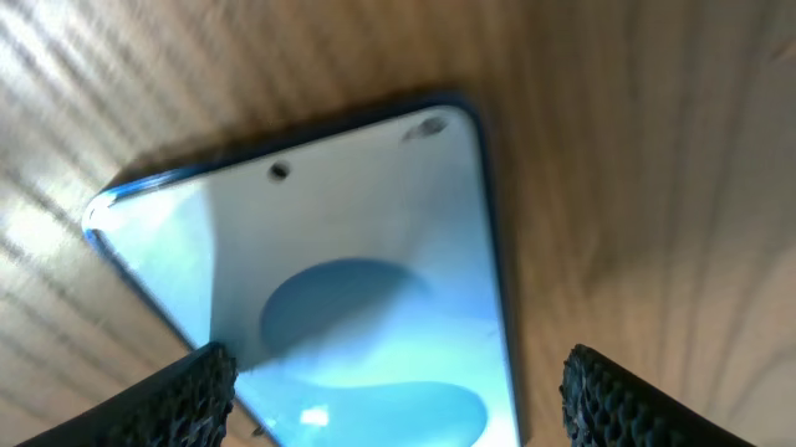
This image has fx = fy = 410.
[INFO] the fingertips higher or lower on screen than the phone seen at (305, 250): lower
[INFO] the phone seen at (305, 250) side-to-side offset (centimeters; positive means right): -2.0
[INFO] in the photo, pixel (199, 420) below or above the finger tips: below
